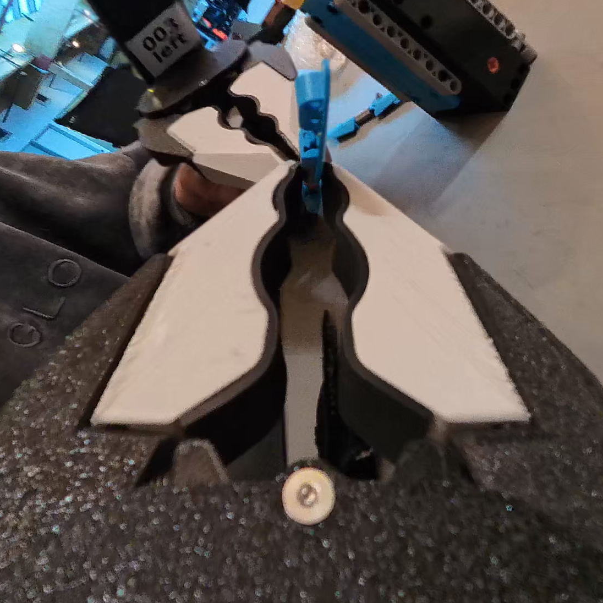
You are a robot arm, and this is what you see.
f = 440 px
Taking depth into account, the surface at x=264, y=502 and the surface at x=111, y=283 are 355 mm apart.
Taking depth into account, the surface at x=568, y=601 and the surface at x=533, y=422 are 22 mm apart.
Taking depth into account, the surface at x=357, y=458 and the surface at x=585, y=106 are 168 mm apart.
